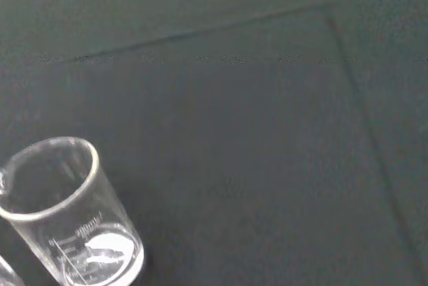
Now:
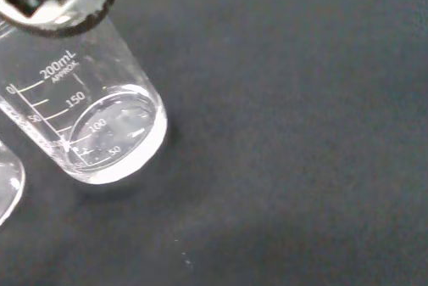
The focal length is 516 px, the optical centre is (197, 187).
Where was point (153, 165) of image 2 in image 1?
[135, 285]
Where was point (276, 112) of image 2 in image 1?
[223, 248]
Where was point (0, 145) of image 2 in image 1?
[9, 270]
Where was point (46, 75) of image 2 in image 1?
[74, 231]
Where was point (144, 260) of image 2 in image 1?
out of view
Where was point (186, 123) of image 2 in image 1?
[158, 253]
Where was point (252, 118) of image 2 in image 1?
[206, 252]
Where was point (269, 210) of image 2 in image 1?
out of view
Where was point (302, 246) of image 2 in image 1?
out of view
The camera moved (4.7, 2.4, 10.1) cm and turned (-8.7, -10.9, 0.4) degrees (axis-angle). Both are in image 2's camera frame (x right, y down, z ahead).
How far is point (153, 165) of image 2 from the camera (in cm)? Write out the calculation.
Match in image 1: (135, 285)
Lens distortion: small
Without the rotation = (135, 285) rotated by (8.7, 10.9, -0.4) degrees = (234, 205)
Disparity in x = 234 - 153 = 81 px
Pixels from centre = 234 - 197 = 37 px
Depth = (focal length × move right - pixels from centre × move ahead) / disparity = (516 × 4.7 - 37 × 10.1) / 81 = (2425.2 - 373.7) / 81 = 2051.5 / 81 = 25.3 cm
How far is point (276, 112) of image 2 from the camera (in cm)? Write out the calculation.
Match in image 1: (223, 248)
Lens distortion: small
Without the rotation = (223, 248) rotated by (8.7, 10.9, -0.4) degrees = (323, 169)
Disparity in y = 169 - 112 = 57 px
Pixels from centre = 169 - 187 = -18 px
Depth = (focal length × move down - pixels from centre × move ahead) / disparity = (516 × 2.4 - (-18) × 10.1) / 57 = (1238.4 - (-181.8)) / 57 = 1420.2 / 57 = 24.9 cm
